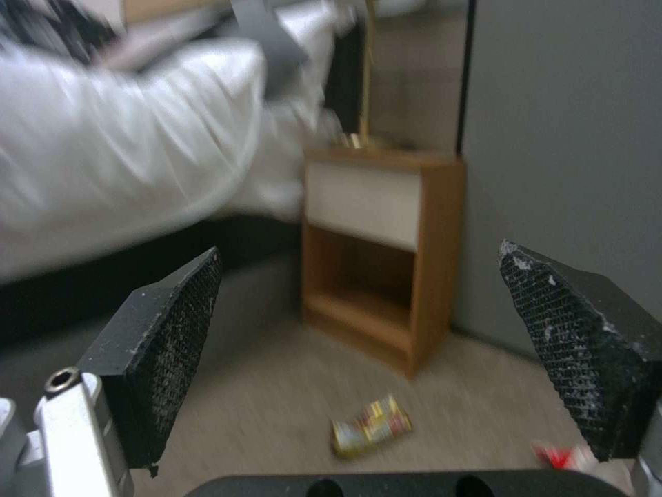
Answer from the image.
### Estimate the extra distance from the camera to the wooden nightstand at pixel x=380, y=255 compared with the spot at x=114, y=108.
Depth difference is 46.2 centimeters.

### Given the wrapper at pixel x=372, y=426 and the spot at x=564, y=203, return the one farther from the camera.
The spot at x=564, y=203 is farther.

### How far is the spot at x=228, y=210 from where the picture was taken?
I'd estimate 79.7 centimeters.

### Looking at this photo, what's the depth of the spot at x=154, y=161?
Looks like 62.0 centimeters.

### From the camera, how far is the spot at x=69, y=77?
It's 54.9 centimeters away.

